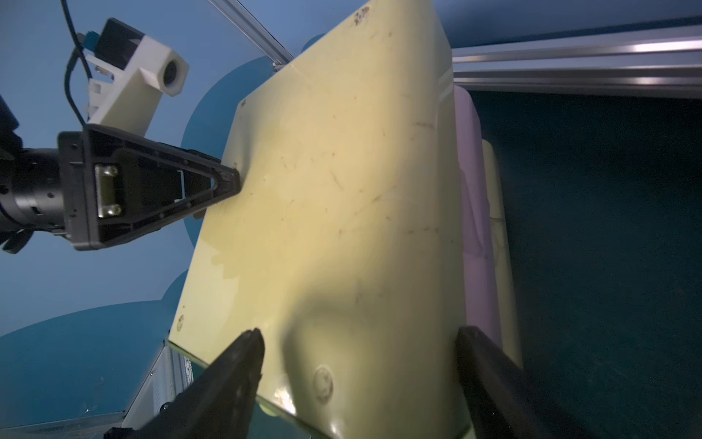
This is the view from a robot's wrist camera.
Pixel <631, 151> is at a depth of 8.7 in.
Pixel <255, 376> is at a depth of 3.5 in.
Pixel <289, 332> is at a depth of 4.4 in.
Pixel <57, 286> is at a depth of 21.8 in.
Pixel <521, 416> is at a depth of 2.5 in.
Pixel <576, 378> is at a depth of 7.6 in.
